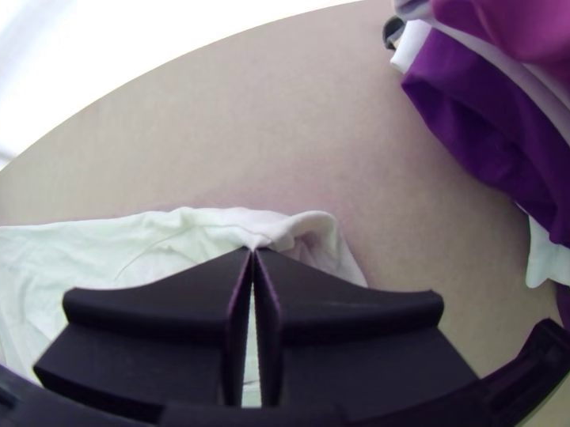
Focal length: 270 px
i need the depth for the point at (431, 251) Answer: approximately 15.1 centimeters
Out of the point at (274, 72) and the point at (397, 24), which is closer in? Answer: the point at (397, 24)
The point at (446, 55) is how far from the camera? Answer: approximately 7.7 centimeters
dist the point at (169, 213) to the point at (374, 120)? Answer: approximately 15.1 centimeters
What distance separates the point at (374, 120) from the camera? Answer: approximately 16.5 centimeters
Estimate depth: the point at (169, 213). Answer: approximately 17.3 centimeters
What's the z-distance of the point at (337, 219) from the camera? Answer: approximately 16.5 centimeters
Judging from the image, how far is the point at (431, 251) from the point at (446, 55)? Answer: approximately 11.4 centimeters
